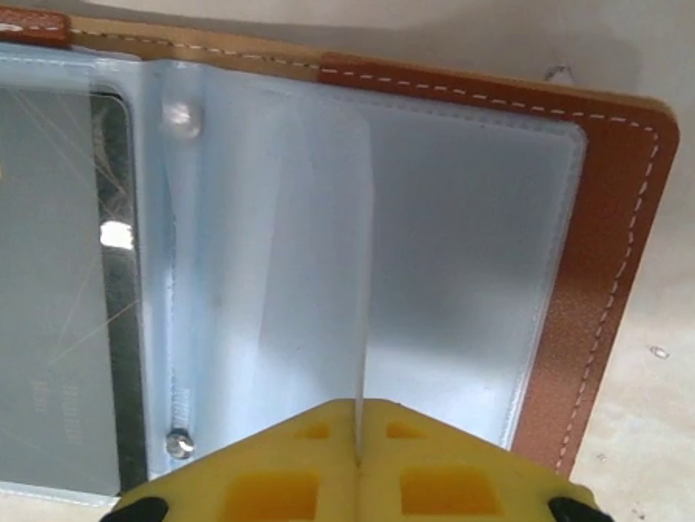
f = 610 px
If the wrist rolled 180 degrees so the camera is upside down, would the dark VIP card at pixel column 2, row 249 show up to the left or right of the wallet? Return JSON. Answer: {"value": "right"}
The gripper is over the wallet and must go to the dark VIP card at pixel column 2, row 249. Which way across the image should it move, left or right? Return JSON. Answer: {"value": "left"}
